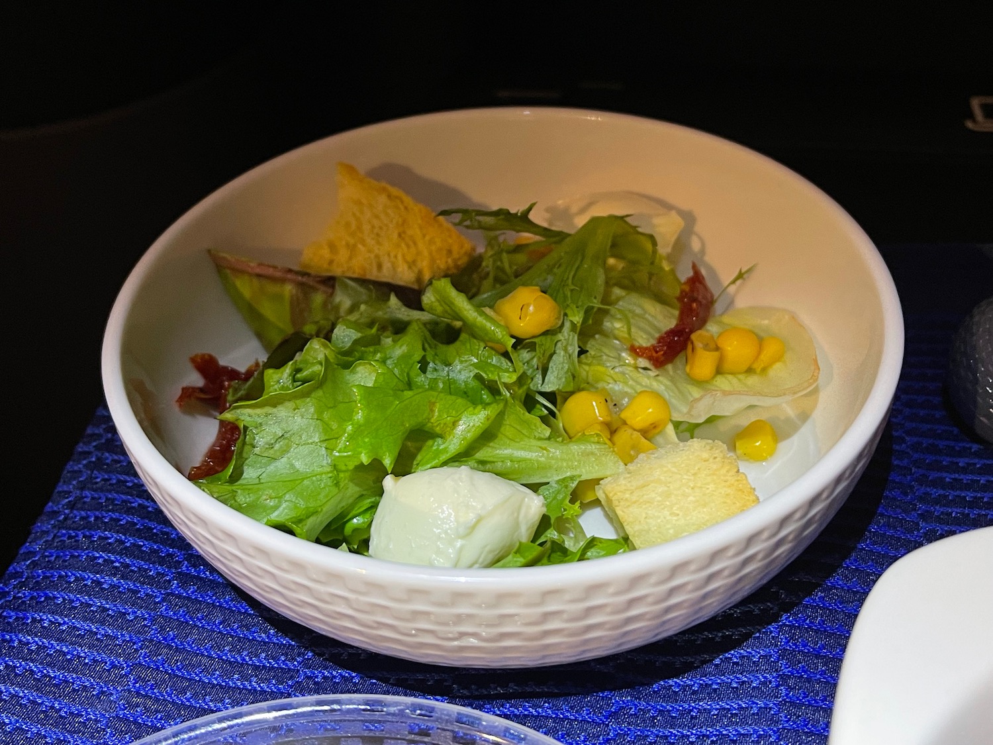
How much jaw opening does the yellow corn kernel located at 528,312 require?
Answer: 0.4 inches
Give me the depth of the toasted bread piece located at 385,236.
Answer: 9.8 inches
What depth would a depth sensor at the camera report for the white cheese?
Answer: 7.6 inches
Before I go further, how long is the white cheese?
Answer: 1.1 inches
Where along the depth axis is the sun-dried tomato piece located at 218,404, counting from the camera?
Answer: 9.2 inches
